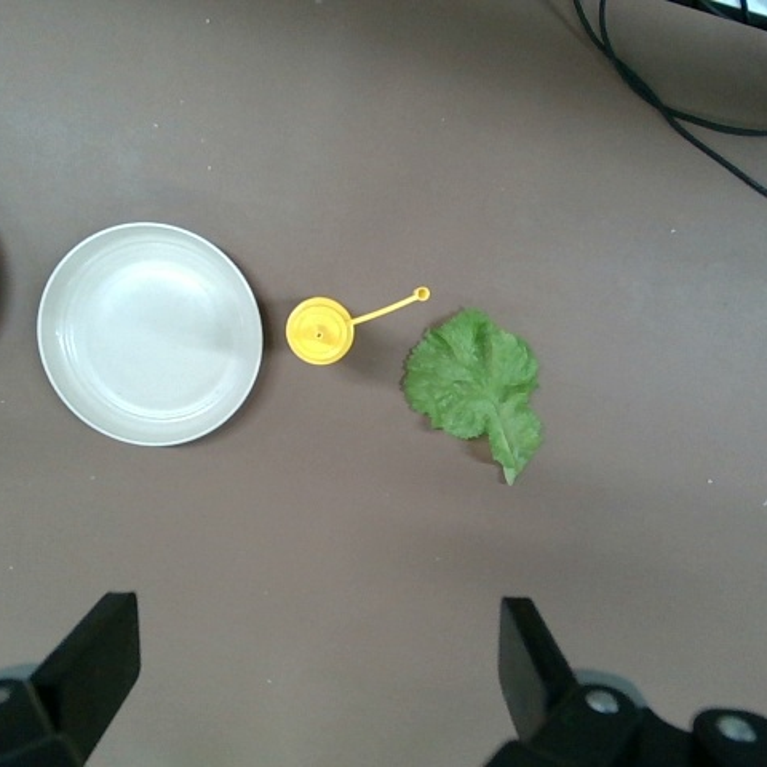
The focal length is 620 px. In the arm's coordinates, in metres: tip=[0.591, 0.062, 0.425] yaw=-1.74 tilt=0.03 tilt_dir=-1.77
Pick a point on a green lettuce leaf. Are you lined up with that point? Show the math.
Green lettuce leaf: pixel (468, 374)
Where the gripper would land: (334, 396)
Error right in the picture ≈ 0.126 m
Error up in the picture ≈ 0.021 m
Picture right, in the arm's axes = (cos(yaw), sin(yaw)) = (cos(-1.74), sin(-1.74)) = (-0.168, -0.986)
Picture up, in the arm's axes = (-sin(yaw), cos(yaw)) = (0.986, -0.168)
Move = error right × picture right + error up × picture up = 0.126 × (-0.168, -0.986) + 0.021 × (0.986, -0.168) = (0.000, -0.128) m
Goal = tip + move = (0.591, 0.062) + (0.000, -0.128) = (0.591, -0.066) m
Length of the move = √(0.000² + (-0.128)²) = 0.128 m
Lined up (within 0.02 m)? 0.128 ≥ 0.02, so no
